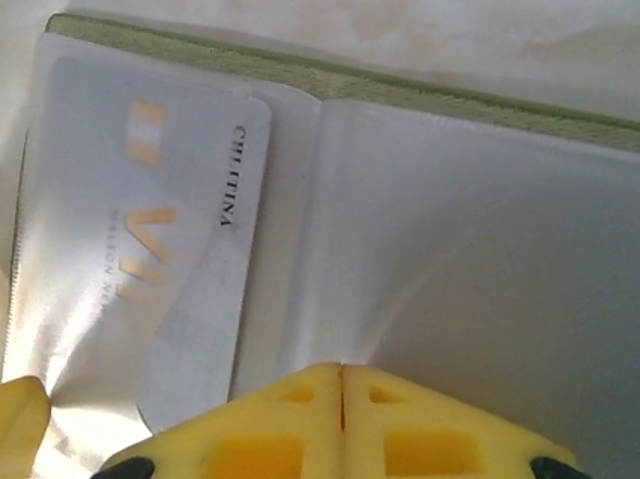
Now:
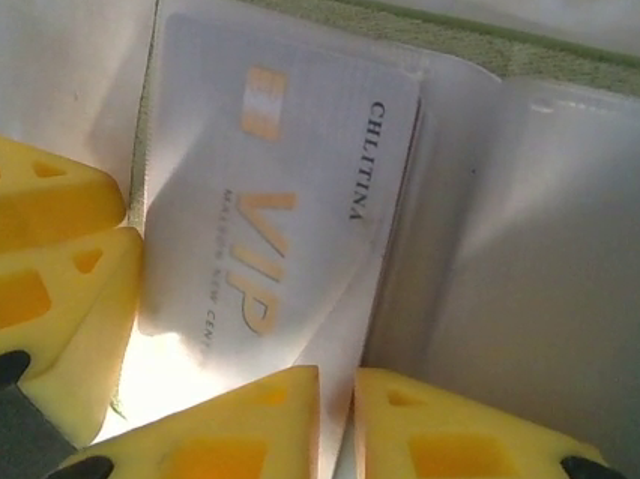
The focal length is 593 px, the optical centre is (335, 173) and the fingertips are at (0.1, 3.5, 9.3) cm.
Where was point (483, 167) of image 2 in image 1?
[315, 174]
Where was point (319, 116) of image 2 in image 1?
[192, 140]
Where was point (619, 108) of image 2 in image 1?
[407, 120]
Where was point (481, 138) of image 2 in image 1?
[309, 150]
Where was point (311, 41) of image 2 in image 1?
[181, 77]
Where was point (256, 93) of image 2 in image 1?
[138, 124]
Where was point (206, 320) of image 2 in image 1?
[97, 331]
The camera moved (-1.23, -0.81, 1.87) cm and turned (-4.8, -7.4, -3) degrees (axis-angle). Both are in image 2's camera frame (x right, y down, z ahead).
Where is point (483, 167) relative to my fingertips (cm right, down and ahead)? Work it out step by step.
Same point in image 1: (315, 174)
Lens distortion: small
Corrected for the turn = (315, 174) rotated by (4.8, 7.4, 3) degrees = (393, 125)
Disparity in x = 393 - 483 = -90 px
Pixels from centre = 393 - 335 = 58 px
Depth = (focal length * move right - pixels from centre * move ahead) / disparity = (593 * (-1.23) - 58 * 1.87) / (-90) = (-729.39 - 108.46) / (-90) = -837.85 / (-90) = 9.3 cm
Right of the camera = (x - centre x) * depth / focal length = (483 - 335) * 9.3 / 593 = 2.3 cm
Down from the camera = (y - centre y) * depth / focal length = (167 - 173) * 9.3 / 593 = -0.1 cm
From the fingertips = (right, down, depth) - fingertips = (2.3, -0.1, 9.3) - (0.1, 3.5, 9.3) = (2.2, -3.6, 0.0) cm
Would the fingertips close on that exact spot? no
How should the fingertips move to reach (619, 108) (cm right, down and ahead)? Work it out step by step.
Same point in image 1: (407, 120)
Lens distortion: small
Corrected for the turn = (407, 120) rotated by (4.8, 7.4, 3) degrees = (492, 73)
Disparity in x = 492 - 619 = -127 px
Pixels from centre = 492 - 335 = 157 px
Depth = (focal length * move right - pixels from centre * move ahead) / disparity = (593 * (-1.23) - 157 * 1.87) / (-127) = (-729.39 - 293.59) / (-127) = -1022.98 / (-127) = 8.1 cm
Right of the camera = (x - centre x) * depth / focal length = (619 - 335) * 8.1 / 593 = 3.9 cm
Down from the camera = (y - centre y) * depth / focal length = (108 - 173) * 8.1 / 593 = -0.9 cm
From the fingertips = (right, down, depth) - fingertips = (3.9, -0.9, 8.1) - (0.1, 3.5, 9.3) = (3.8, -4.4, -1.2) cm
Would the fingertips close on that exact spot? no
